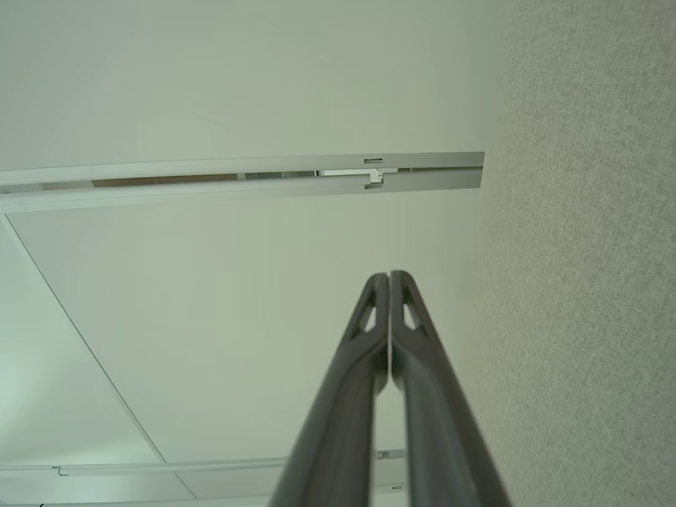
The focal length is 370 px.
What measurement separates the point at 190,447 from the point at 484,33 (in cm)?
134.8

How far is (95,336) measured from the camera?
3.131 ft

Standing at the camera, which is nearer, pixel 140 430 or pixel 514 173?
pixel 514 173

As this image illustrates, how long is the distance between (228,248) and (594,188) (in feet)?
2.36

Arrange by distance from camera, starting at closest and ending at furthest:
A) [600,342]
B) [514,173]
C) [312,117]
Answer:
[600,342] → [514,173] → [312,117]

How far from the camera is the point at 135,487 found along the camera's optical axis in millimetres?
1348

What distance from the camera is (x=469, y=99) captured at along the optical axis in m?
0.64

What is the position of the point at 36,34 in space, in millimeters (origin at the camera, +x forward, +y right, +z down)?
(612, -476, -347)

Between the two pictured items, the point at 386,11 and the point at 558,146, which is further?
the point at 386,11

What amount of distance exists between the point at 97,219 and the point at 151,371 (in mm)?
448

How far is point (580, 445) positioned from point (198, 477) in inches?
55.44

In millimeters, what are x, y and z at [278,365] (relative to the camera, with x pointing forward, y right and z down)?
(995, -153, 294)

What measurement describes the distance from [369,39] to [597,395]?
59.5cm

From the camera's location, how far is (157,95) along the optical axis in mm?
657

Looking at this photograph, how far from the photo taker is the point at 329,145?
0.69 m

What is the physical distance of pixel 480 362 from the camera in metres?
0.41

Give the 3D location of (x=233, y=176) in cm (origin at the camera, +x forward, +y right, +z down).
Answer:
(72.8, -19.4, -14.6)

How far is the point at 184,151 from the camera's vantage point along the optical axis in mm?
707

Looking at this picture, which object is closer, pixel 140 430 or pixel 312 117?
pixel 312 117

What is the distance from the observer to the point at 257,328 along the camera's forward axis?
927mm

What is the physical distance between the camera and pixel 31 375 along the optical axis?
40.90 inches

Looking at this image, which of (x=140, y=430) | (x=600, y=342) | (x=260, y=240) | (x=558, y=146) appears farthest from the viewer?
(x=140, y=430)

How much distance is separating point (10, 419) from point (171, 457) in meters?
0.47
